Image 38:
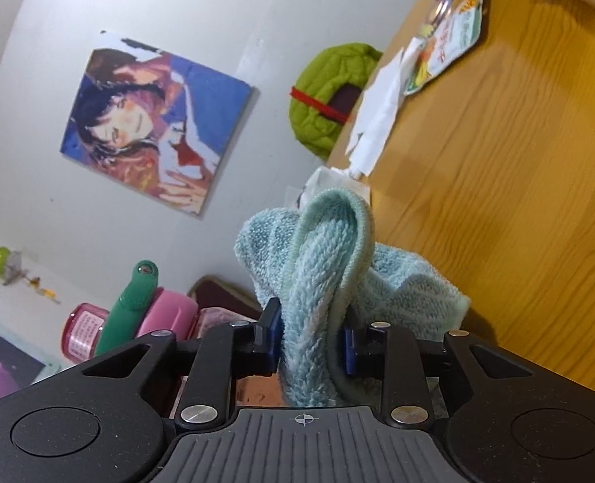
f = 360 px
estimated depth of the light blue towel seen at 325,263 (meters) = 0.11
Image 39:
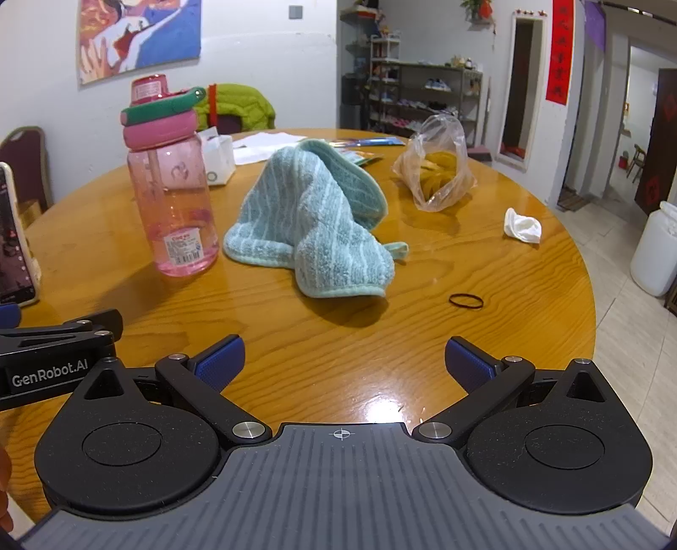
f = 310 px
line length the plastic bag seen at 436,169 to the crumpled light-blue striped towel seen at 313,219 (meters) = 0.24
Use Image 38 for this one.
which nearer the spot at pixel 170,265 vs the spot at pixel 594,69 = spot at pixel 594,69
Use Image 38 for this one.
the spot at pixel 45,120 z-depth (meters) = 1.47
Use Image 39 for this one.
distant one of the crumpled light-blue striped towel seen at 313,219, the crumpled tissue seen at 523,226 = crumpled tissue
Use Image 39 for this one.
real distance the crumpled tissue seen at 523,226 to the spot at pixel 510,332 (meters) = 0.18
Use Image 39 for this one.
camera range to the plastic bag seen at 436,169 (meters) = 0.41
